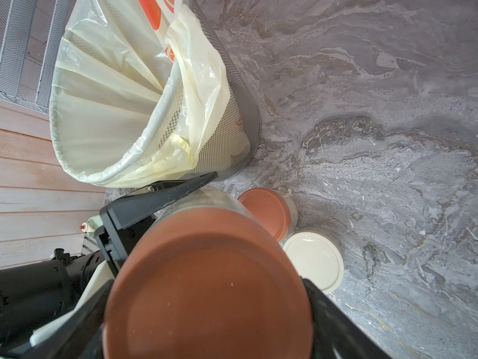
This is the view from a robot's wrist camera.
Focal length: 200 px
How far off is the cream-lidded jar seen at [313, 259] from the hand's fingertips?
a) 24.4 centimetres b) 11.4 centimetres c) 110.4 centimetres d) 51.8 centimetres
a)
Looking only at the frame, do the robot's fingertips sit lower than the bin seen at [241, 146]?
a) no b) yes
b)
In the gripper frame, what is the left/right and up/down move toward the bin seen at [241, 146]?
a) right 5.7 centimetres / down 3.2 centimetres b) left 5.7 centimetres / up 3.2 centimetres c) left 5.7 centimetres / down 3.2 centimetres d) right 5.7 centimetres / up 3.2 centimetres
a)
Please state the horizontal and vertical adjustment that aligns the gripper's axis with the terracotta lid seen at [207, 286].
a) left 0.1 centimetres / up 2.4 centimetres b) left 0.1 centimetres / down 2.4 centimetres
a)
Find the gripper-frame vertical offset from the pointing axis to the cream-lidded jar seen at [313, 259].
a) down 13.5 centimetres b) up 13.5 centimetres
a)
